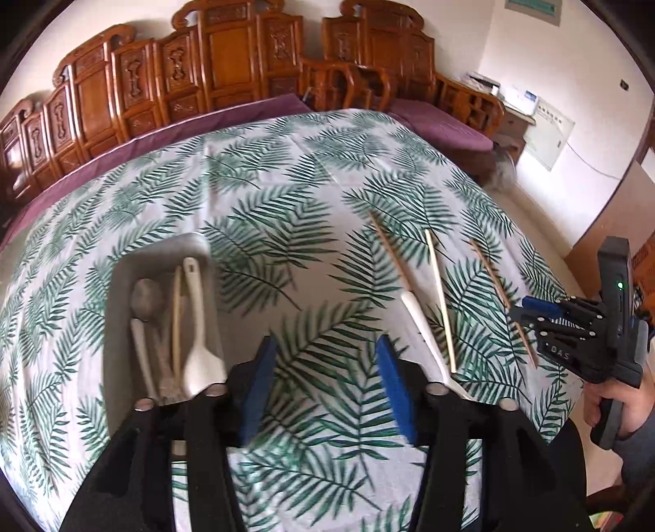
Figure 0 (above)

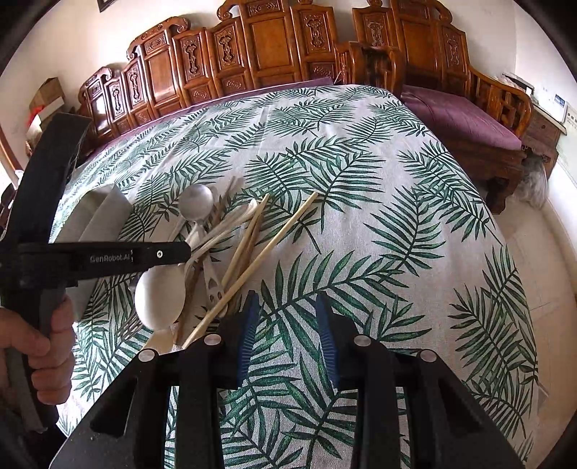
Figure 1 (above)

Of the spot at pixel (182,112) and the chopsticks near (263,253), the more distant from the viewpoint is the spot at pixel (182,112).
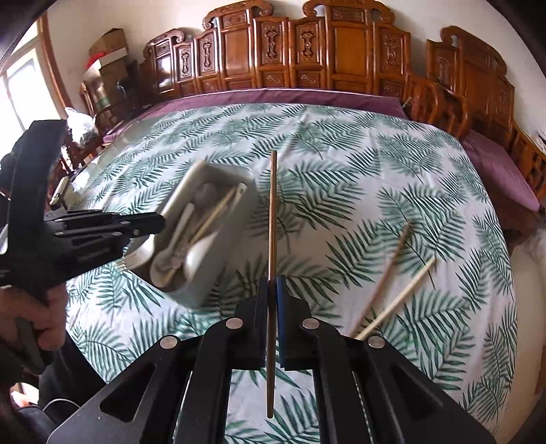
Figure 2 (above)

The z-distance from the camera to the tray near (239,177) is 0.319 meters.
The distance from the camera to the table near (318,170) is 0.359 meters.
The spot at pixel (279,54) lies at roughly 0.923 meters from the camera.
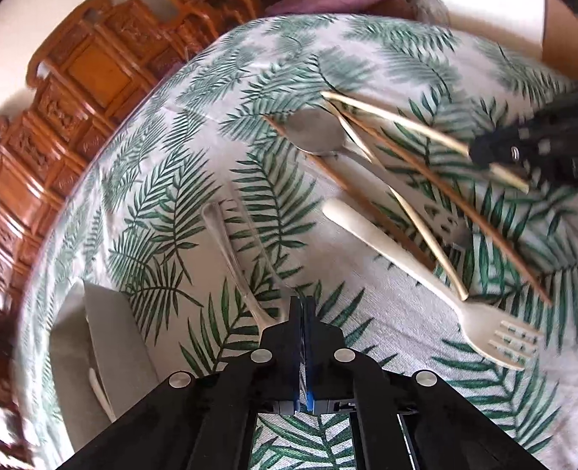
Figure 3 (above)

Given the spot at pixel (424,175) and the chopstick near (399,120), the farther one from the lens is the chopstick near (399,120).
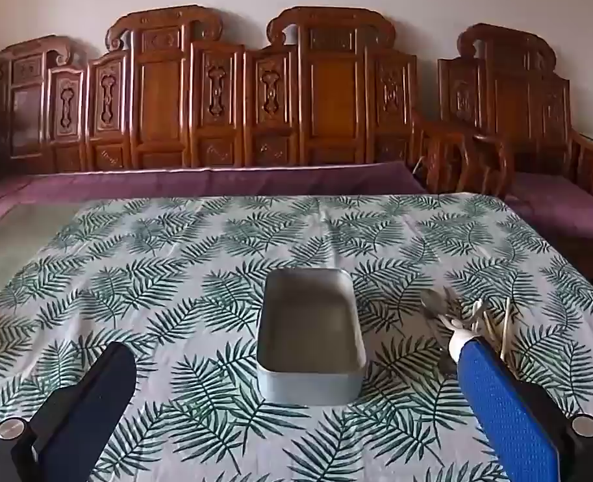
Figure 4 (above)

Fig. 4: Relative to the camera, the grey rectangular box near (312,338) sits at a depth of 0.522 meters.
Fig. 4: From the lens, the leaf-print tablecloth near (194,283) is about 0.638 meters away.
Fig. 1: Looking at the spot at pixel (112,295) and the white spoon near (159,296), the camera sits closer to the white spoon near (159,296).
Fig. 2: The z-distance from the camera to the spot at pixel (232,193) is 0.335 meters.
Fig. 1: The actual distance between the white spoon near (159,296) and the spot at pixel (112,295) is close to 0.111 meters.
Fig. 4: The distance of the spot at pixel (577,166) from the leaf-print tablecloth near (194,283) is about 1.710 meters.
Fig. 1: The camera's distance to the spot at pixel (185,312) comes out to 0.172 meters.
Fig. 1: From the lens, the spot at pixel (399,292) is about 0.155 meters away.
